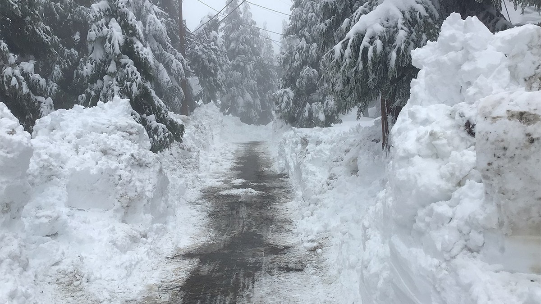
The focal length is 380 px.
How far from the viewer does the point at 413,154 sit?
411cm

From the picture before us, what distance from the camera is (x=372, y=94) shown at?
8.38 m

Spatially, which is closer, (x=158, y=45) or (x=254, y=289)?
(x=254, y=289)

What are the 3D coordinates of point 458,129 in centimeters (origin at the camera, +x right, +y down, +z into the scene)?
(197, -24, 400)

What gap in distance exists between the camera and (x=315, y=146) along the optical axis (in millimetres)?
12586

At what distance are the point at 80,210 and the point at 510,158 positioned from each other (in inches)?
272

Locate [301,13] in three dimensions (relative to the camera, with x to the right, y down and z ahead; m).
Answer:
(1.71, -7.57, 20.81)

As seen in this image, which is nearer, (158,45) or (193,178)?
(193,178)

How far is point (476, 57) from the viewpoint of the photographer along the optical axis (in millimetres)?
4594

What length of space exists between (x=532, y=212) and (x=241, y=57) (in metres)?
37.4

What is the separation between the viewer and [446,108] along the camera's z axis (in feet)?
14.8

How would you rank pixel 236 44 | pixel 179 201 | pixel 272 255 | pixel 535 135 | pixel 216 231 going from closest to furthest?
pixel 535 135
pixel 272 255
pixel 216 231
pixel 179 201
pixel 236 44

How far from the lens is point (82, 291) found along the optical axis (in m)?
5.64

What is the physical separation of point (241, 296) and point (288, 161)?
32.0ft

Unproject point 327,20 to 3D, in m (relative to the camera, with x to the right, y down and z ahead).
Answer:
(1.41, -3.28, 9.46)

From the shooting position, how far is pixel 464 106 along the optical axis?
4090 mm

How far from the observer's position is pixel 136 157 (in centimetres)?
854

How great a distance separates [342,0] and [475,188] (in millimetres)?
6895

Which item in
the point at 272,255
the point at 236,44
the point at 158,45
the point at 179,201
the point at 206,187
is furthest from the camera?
the point at 236,44

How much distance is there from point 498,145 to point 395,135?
1.96 metres

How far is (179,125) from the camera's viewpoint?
41.1ft

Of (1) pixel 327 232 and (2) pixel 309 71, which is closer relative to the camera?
(1) pixel 327 232

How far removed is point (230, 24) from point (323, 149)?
1250 inches
